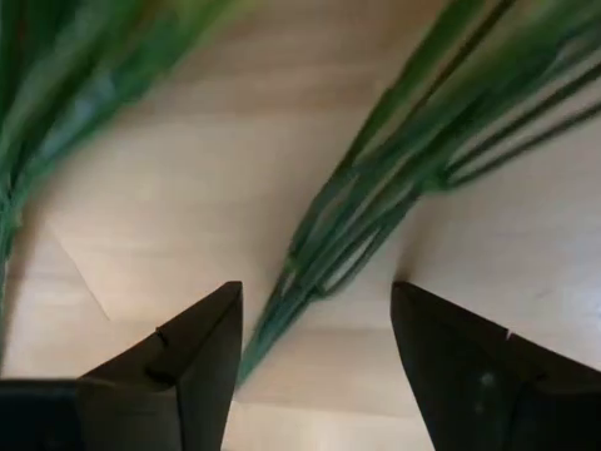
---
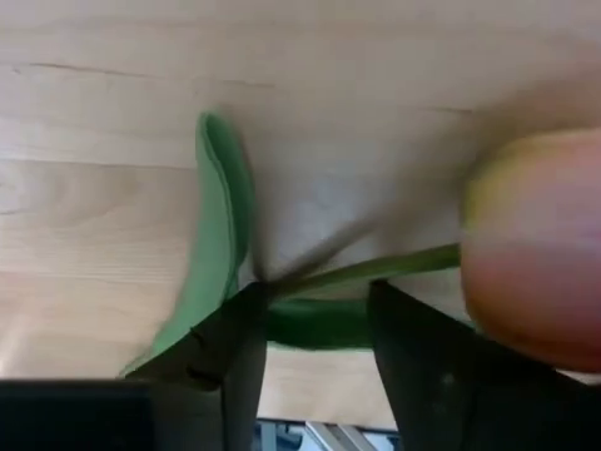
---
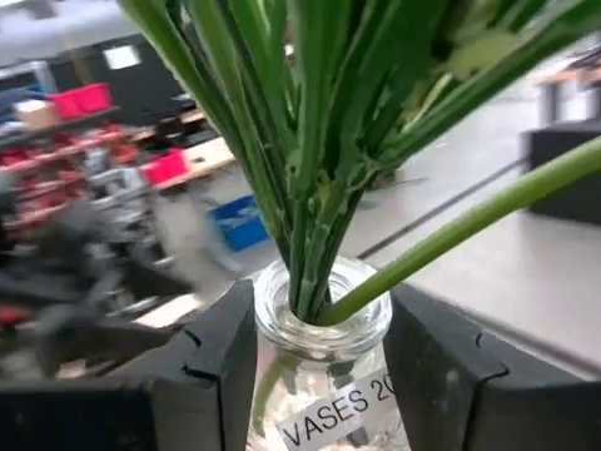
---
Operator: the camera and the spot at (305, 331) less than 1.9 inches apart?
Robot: No.
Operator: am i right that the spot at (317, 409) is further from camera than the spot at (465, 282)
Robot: No.
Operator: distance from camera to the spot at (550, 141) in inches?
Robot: 88.6
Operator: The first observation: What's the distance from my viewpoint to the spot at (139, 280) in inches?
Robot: 4.8
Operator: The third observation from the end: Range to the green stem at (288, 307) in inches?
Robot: 4.4
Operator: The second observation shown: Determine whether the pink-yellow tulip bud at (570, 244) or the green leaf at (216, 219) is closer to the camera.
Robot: pink-yellow tulip bud
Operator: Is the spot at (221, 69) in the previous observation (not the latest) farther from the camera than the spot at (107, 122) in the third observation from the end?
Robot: No.
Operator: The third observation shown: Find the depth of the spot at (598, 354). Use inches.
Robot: 61.8
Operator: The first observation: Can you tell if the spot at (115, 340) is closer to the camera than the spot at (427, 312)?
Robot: No.
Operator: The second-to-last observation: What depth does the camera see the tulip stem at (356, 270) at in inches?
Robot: 4.0
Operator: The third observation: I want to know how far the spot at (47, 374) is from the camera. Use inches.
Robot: 11.2
